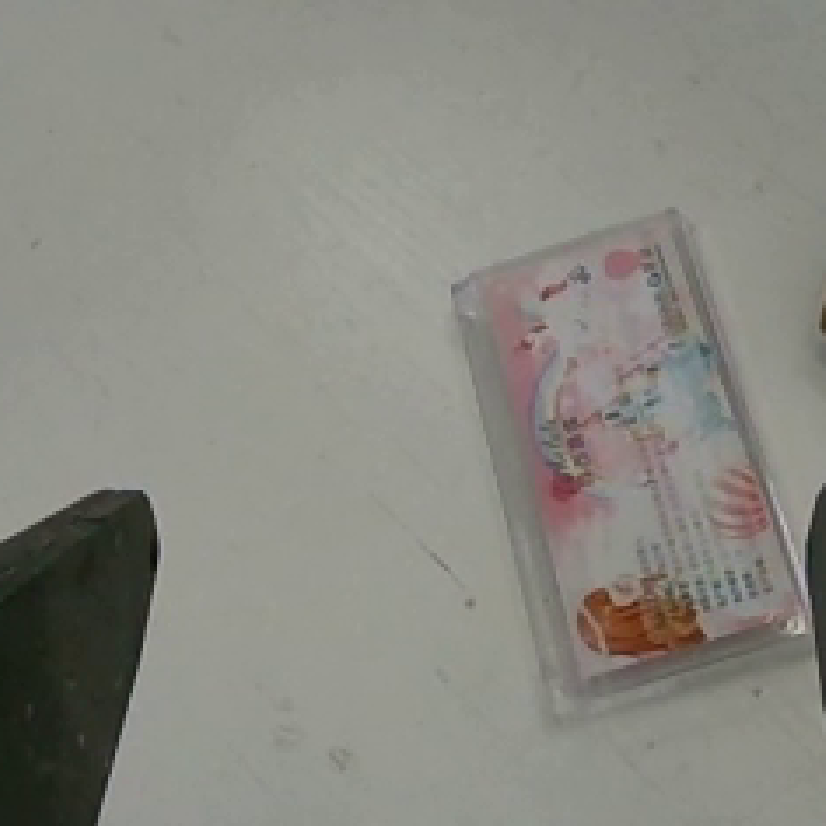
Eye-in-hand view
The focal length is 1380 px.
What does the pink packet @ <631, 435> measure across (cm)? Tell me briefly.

The width of the pink packet @ <631, 435> is 7 centimetres.

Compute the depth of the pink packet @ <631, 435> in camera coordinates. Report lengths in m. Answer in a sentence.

The distance from the camera to the pink packet @ <631, 435> is 0.33 metres.

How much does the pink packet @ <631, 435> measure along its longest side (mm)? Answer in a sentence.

From one end to the other, the pink packet @ <631, 435> is roughly 114 millimetres.

